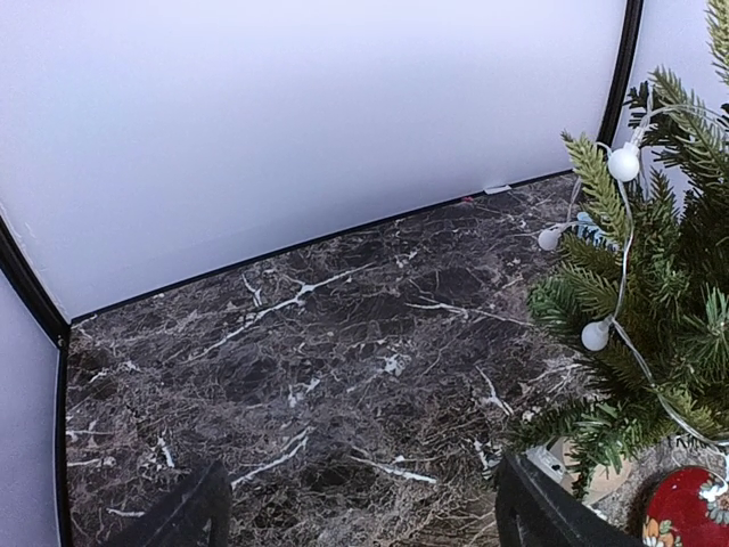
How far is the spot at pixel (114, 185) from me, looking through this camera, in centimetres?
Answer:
approx. 43.1 cm
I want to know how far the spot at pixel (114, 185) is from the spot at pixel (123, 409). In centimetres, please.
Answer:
approx. 27.9 cm
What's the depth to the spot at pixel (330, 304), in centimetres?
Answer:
approx. 49.8 cm
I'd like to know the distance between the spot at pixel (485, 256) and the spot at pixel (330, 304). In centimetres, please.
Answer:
approx. 24.3 cm
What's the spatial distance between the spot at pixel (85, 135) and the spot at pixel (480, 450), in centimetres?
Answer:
approx. 56.5 cm
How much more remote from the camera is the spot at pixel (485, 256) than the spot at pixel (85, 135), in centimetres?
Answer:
approx. 18.5 cm
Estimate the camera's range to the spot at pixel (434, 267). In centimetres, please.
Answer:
approx. 54.5 cm
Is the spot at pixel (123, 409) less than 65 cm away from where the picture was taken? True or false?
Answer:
true
